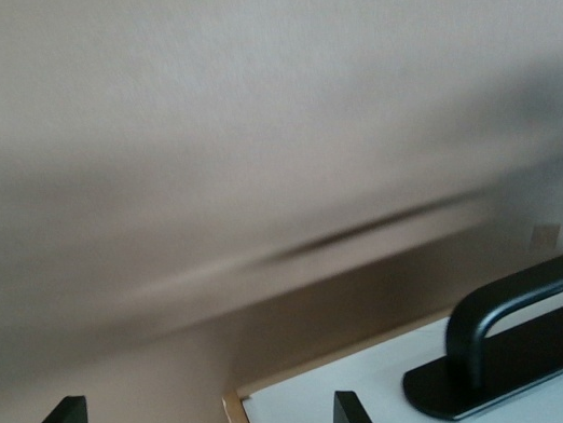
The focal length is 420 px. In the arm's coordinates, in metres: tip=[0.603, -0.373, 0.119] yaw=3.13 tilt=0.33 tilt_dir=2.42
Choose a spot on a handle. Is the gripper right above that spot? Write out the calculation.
Handle: pixel (536, 283)
Where the gripper would land: (177, 286)
Error right in the picture ~ 0.173 m
Error up in the picture ~ 0.024 m
Picture right, in the arm's axes = (cos(yaw), sin(yaw)) = (cos(3.13), sin(3.13)) = (-1.000, 0.012)
Picture up, in the arm's axes = (-sin(yaw), cos(yaw)) = (-0.012, -1.000)
Move = error right * picture right + error up * picture up = 0.173 * (-1.000, 0.012) + 0.024 * (-0.012, -1.000) = (-0.173, -0.022) m
Goal = tip + move = (0.603, -0.373) + (-0.173, -0.022) = (0.430, -0.395) m
Distance to move = sqrt((-0.173)**2 + (-0.022)**2) = 0.174 m
Lined up (within 0.02 m)? 0.174 >= 0.02, so no
